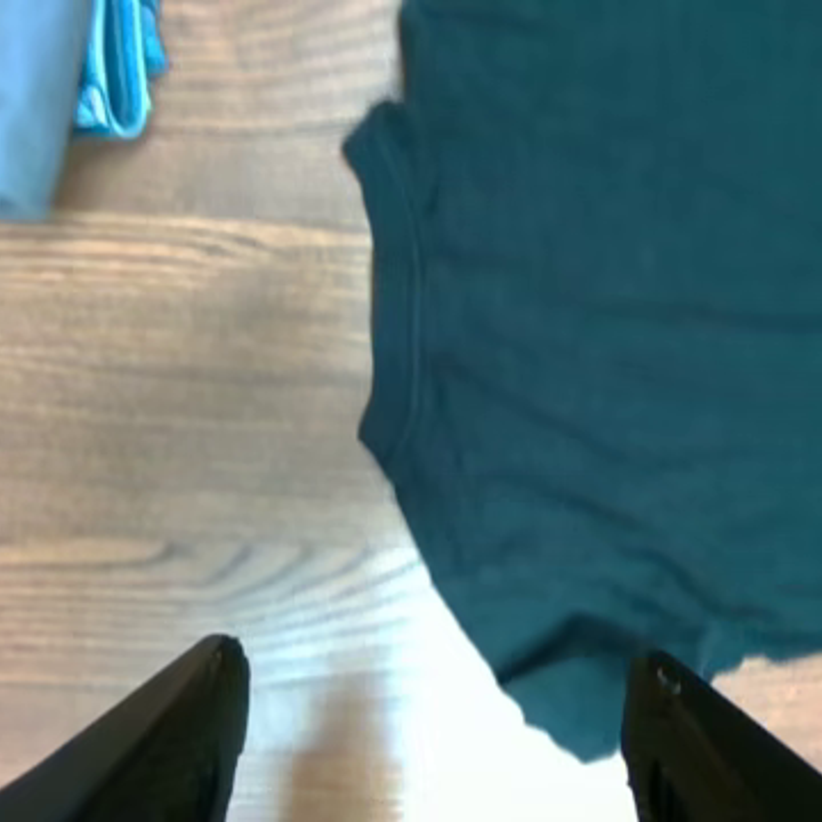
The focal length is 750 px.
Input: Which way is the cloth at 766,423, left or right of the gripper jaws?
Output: right
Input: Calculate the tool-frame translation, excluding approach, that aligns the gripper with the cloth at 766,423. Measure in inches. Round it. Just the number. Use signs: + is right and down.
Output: [7, 4]
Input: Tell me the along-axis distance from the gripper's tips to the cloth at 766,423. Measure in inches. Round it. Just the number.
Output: 11
